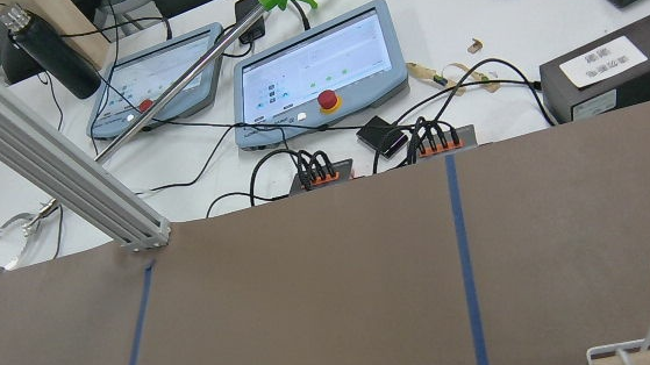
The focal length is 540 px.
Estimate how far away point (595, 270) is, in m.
0.475
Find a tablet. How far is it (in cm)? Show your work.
Location: (342, 66)
Edge pixels: (234, 115), (397, 43)
Span in pixels = sqrt((397 - 234)^2 + (115 - 43)^2) = 178 px
Real span ≈ 29.3 cm
Depth = focal length * real span / span in pixels = 540 * 29.3 / 178 = 88.9 cm
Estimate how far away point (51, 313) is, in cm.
73.4
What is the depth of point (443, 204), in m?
0.571
